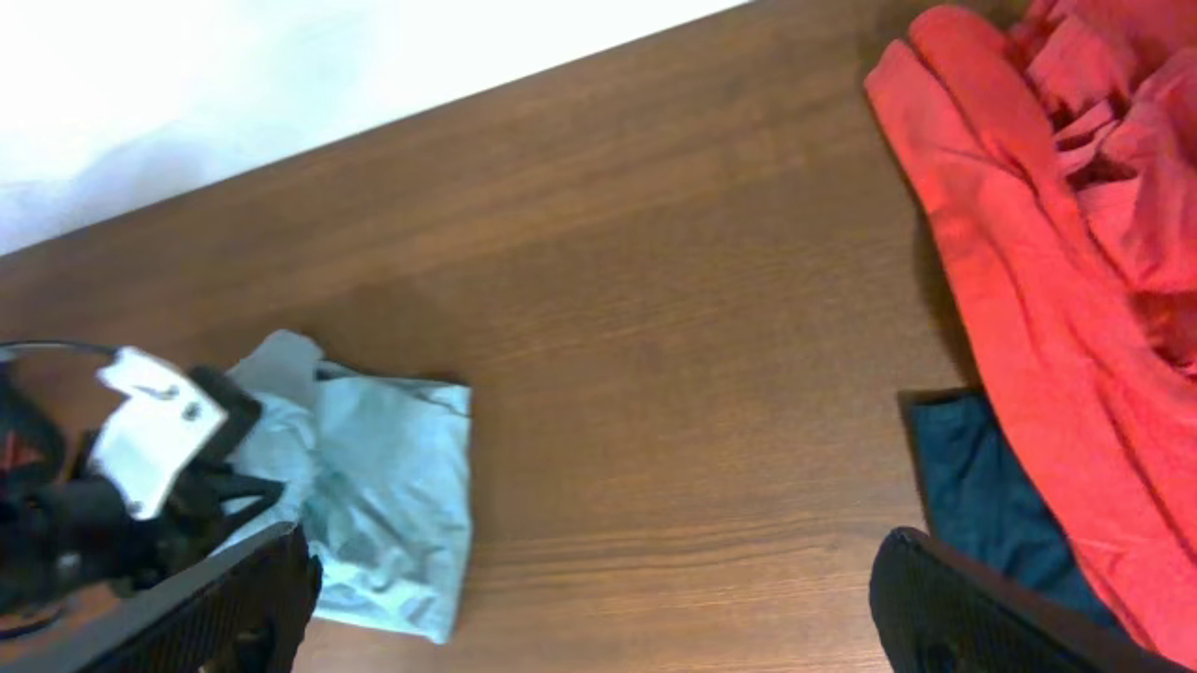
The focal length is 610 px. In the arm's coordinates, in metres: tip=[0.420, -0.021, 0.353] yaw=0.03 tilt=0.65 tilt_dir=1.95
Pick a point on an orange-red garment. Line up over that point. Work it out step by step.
Orange-red garment: at (1037, 114)
Going straight down, the gripper lands at: (720, 468)
Offset right in the picture ~ 0.204 m
Offset up in the picture ~ 0.222 m
Picture right, in the arm's axes = (cos(yaw), sin(yaw)) = (cos(0.03), sin(0.03)) = (1.000, 0.030)
Picture up, in the arm's axes = (-sin(yaw), cos(yaw)) = (-0.030, 1.000)
Move = offset right * picture right + offset up * picture up = 0.204 * (1.000, 0.030) + 0.222 * (-0.030, 1.000) = (0.197, 0.228) m
Target = tip + move = (0.420, -0.021) + (0.197, 0.228) = (0.617, 0.207) m
Length of the move = sqrt(0.197**2 + 0.228**2) = 0.301 m
Already lined up (within 0.02 m)? 0.301 >= 0.02, so no
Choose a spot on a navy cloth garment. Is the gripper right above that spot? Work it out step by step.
Navy cloth garment: at (992, 516)
Going straight down, the gripper lands at: (720, 468)
Offset right in the picture ~ 0.168 m
Offset up in the picture ~ -0.026 m
Picture right, in the arm's axes = (cos(yaw), sin(yaw)) = (cos(0.03), sin(0.03)) = (1.000, 0.030)
Picture up, in the arm's axes = (-sin(yaw), cos(yaw)) = (-0.030, 1.000)
Move = offset right * picture right + offset up * picture up = 0.168 * (1.000, 0.030) + (-0.026) * (-0.030, 1.000) = (0.169, -0.021) m
Target = tip + move = (0.420, -0.021) + (0.169, -0.021) = (0.589, -0.042) m
Length of the move = sqrt(0.169**2 + (-0.021)**2) = 0.170 m
Lined up (within 0.02 m)? 0.170 >= 0.02, so no
